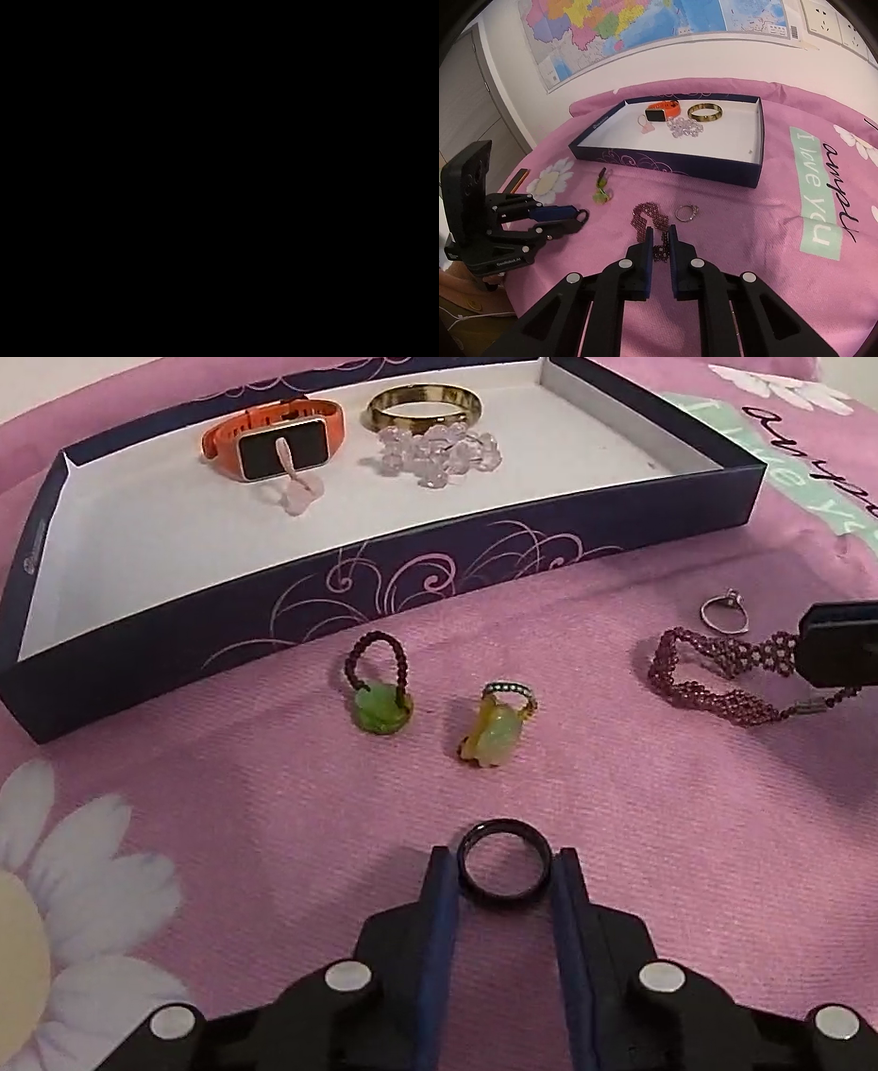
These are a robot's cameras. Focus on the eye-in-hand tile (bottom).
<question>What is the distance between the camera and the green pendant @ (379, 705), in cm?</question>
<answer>~15.3 cm</answer>
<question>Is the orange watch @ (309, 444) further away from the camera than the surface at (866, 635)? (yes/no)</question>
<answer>yes</answer>
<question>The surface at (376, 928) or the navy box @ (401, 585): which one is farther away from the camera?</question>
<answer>the navy box @ (401, 585)</answer>
